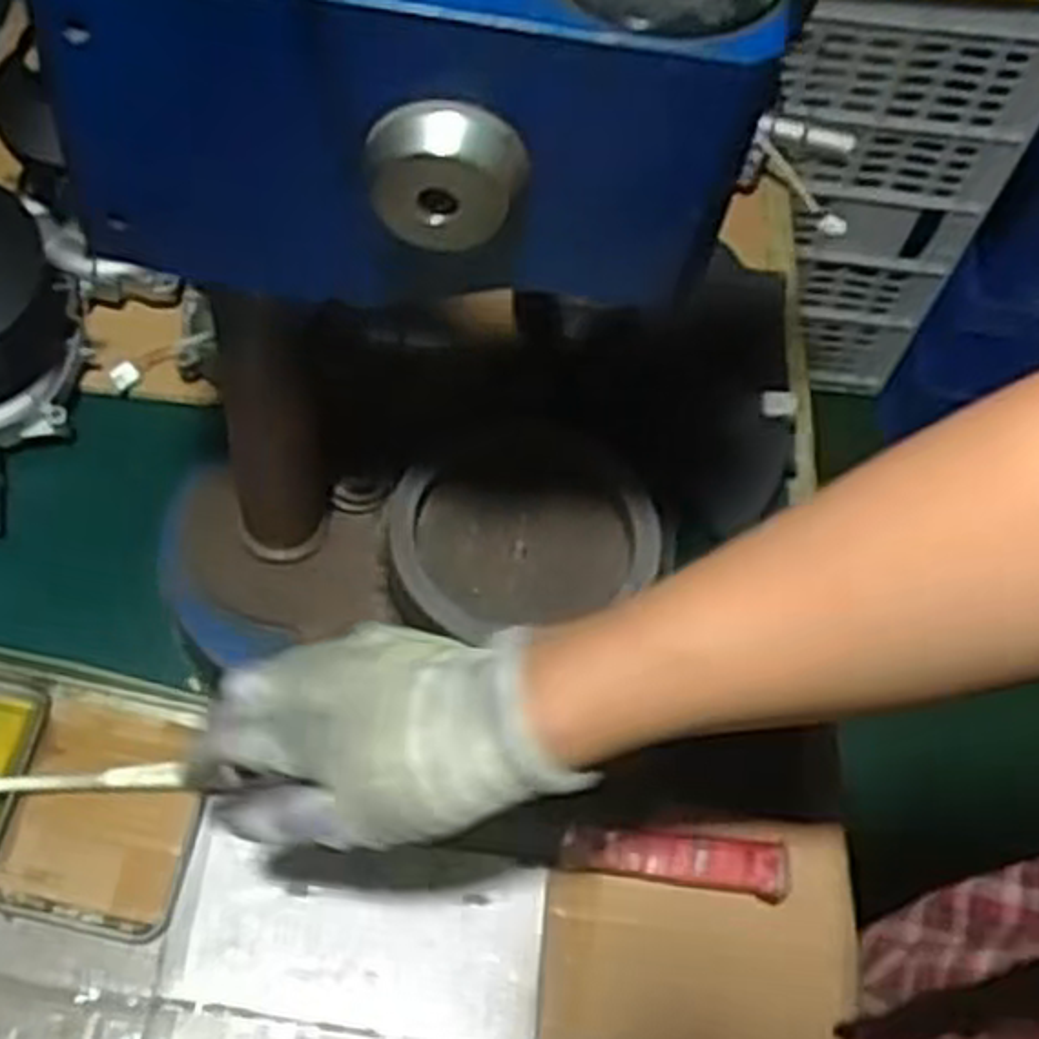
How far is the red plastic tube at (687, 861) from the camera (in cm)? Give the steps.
Endpoints: (563, 837), (789, 875)
Actual span ≈ 10.6 cm
Apparent span = √((789 - 563)² + (875 - 837)²) = 229 px
Focal length ≈ 1270 px
Distance from the camera = focal length · actual span / apparent span = 1270 · 10.6 / 229 = 58.8 cm
